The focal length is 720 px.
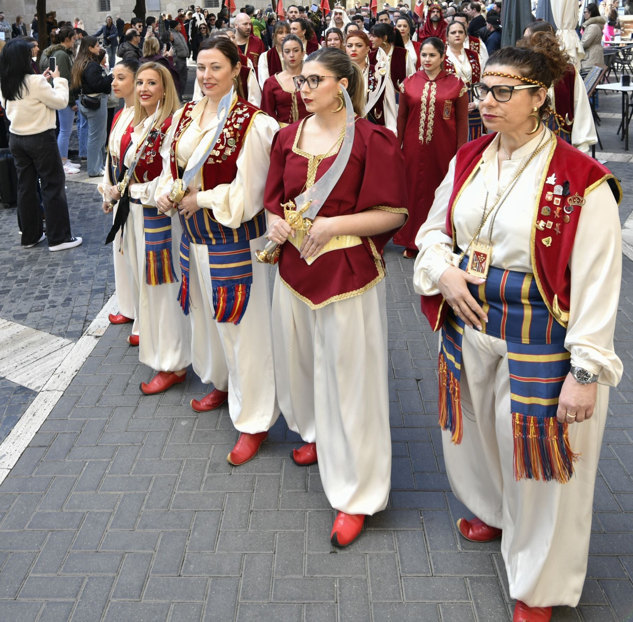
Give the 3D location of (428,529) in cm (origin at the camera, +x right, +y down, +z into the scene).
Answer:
(53, 103, 337)

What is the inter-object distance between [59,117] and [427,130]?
6867 millimetres

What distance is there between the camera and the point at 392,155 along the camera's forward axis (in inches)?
123

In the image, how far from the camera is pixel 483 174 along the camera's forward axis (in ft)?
8.82

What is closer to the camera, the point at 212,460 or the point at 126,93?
the point at 212,460

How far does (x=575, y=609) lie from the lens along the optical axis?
2.88m

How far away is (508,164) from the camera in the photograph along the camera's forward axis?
2.61 metres

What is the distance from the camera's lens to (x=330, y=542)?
3.31m

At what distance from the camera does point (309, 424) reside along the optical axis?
3.80 meters

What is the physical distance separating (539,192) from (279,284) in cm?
148

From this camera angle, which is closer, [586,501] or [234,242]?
[586,501]

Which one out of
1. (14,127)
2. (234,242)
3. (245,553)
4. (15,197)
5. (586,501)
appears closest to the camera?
(586,501)

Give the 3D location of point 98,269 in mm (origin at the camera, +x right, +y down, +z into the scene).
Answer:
(-2202, -416, 7259)

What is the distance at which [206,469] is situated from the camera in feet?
12.8

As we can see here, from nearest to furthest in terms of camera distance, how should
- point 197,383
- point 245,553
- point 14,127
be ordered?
point 245,553, point 197,383, point 14,127

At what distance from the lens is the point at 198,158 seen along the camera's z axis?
3.67 meters

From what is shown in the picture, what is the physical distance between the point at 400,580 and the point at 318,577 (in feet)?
1.16

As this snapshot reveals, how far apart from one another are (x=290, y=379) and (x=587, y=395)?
1.58 m

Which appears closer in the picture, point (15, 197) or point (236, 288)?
point (236, 288)

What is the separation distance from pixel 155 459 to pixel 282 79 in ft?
14.7

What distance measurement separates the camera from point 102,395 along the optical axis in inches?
186

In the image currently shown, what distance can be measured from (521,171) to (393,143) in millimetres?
743

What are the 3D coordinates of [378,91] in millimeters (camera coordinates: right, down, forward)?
(627, -2205, 7201)
